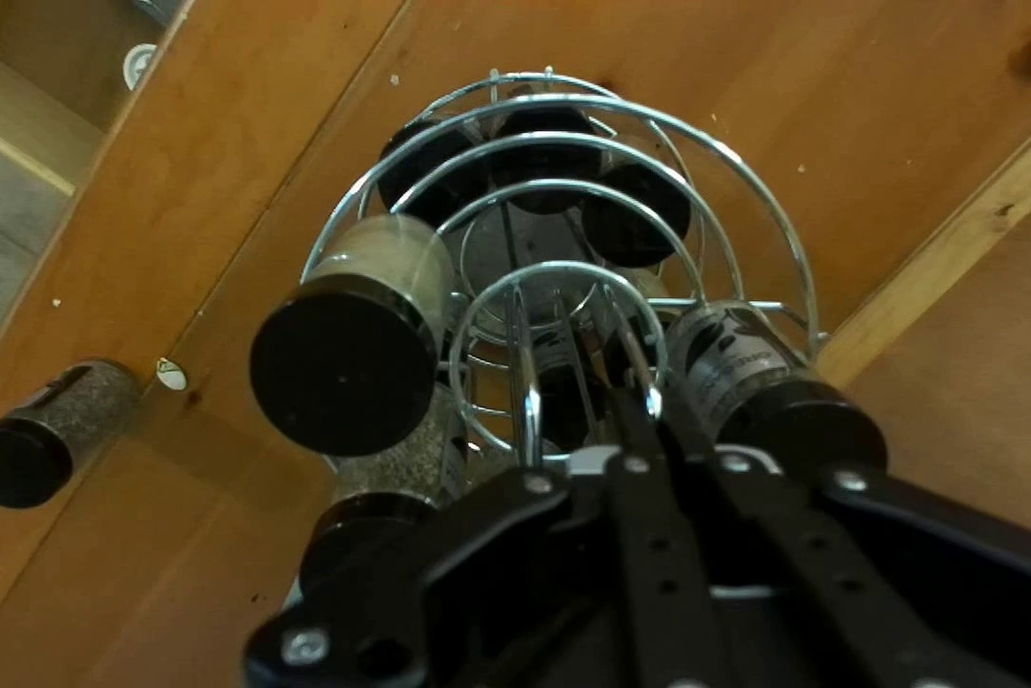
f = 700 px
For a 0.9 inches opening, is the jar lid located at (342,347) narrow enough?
no
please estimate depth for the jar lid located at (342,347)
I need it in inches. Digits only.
7.0
